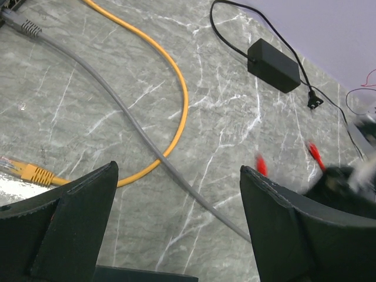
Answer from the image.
the loose yellow plug at pixel (32, 172) lateral offset from jaws:
Left by 13 centimetres.
the loose yellow plug at pixel (32, 172) forward separation from the fingertips along the gripper's pointing direction:
2 centimetres.
